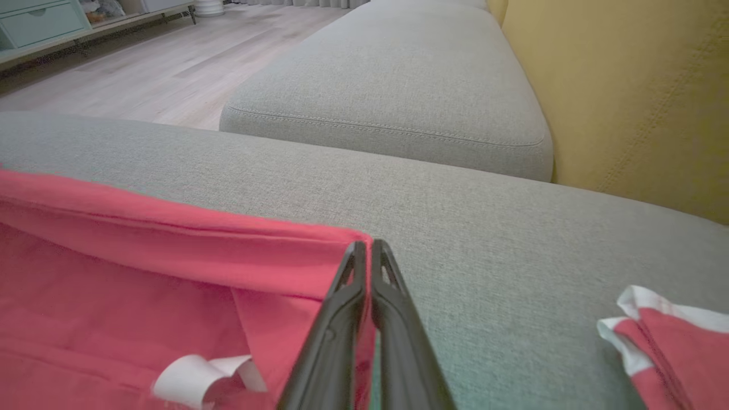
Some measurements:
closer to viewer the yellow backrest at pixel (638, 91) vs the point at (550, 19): The yellow backrest at pixel (638, 91).
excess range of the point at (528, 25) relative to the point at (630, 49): 0.404 m.
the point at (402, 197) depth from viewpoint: 0.226 m.
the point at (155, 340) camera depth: 0.134 m.
